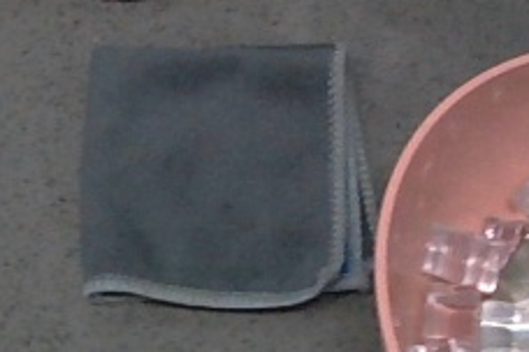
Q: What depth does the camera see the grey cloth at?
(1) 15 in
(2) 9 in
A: 1
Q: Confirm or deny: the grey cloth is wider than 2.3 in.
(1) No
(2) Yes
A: 2
